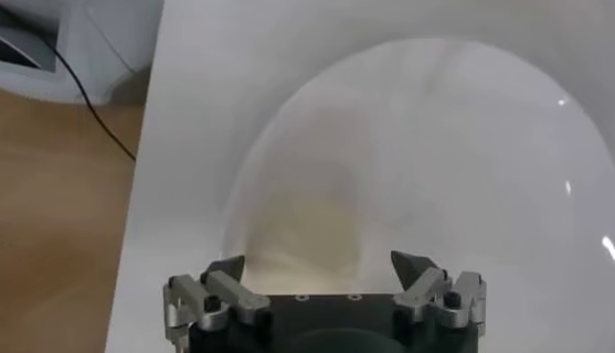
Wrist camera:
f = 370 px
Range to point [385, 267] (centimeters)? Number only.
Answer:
27.5
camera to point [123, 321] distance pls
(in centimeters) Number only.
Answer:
25.3
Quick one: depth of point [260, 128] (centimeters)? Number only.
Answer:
26.3
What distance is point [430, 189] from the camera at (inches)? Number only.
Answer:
10.9
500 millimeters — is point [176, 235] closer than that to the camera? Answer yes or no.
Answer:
Yes.
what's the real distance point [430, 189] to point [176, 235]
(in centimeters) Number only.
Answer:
19.0
